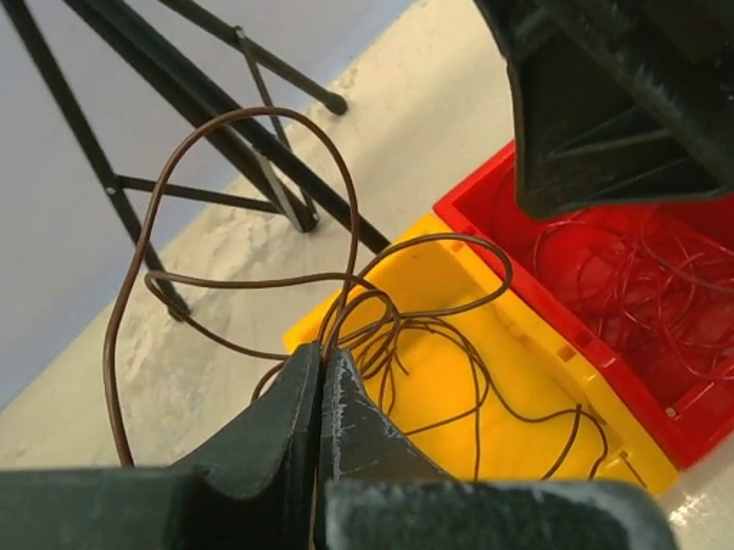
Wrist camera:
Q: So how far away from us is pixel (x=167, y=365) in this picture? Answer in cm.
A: around 50.2 centimeters
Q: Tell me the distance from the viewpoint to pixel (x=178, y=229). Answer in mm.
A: around 606 millimeters
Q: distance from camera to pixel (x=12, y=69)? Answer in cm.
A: around 47.6 centimeters
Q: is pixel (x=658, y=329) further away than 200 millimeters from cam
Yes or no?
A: yes
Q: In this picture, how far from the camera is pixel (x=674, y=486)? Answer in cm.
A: around 27.5 centimeters
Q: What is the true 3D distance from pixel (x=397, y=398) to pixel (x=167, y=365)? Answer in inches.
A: around 9.5 inches
